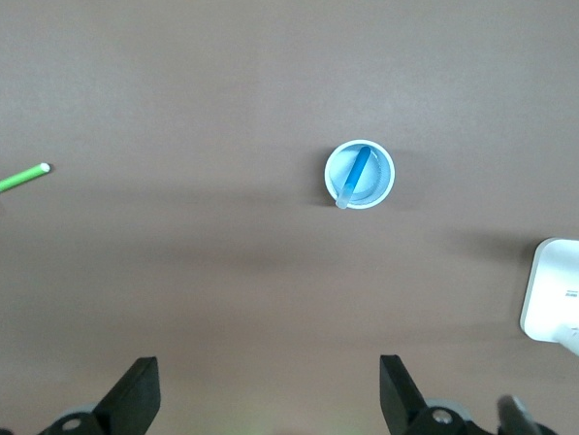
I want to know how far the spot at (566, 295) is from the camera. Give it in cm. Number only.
57.1
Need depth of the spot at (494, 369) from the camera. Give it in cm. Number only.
61.9
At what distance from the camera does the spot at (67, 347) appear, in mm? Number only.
688
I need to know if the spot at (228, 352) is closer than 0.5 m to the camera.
no
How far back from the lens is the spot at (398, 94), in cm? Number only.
55.2
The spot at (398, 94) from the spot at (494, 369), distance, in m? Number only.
0.479
